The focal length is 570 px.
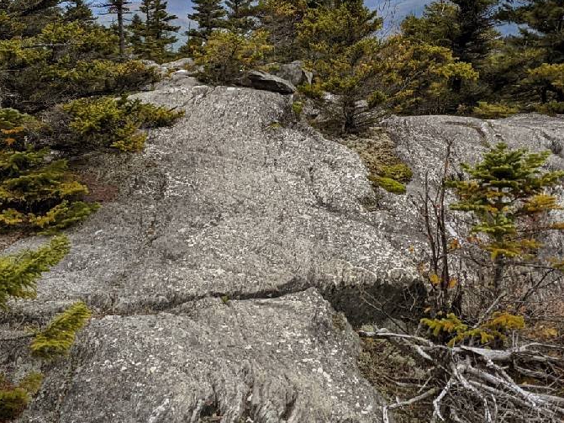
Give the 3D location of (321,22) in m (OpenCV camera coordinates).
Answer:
(1.05, -5.10, 14.87)

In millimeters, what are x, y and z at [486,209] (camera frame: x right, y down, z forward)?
(3186, -54, 8908)

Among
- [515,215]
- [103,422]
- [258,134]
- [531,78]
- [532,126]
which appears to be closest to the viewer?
[103,422]

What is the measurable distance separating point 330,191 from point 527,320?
16.3 ft

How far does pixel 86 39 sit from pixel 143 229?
4.17 meters

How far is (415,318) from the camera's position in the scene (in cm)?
1081

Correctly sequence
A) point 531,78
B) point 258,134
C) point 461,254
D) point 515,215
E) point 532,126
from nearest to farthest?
point 515,215 → point 461,254 → point 258,134 → point 532,126 → point 531,78

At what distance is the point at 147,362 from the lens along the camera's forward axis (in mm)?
7422

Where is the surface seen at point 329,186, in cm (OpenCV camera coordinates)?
(109, -63, 1318)

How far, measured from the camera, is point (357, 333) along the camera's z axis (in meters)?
10.2

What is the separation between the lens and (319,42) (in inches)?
602

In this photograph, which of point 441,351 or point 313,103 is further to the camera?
point 313,103

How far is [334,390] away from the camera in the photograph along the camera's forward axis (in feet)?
26.6

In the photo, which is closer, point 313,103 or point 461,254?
point 461,254

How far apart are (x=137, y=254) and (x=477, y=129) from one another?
11433 mm

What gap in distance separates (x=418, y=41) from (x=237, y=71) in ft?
19.3

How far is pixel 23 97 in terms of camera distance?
38.8ft

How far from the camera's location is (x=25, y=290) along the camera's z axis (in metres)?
7.84

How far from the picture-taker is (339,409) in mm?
7770

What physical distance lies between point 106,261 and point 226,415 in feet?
13.1

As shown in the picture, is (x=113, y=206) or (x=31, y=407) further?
(x=113, y=206)

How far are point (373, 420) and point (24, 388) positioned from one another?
4506 mm

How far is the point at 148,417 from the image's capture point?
6837mm
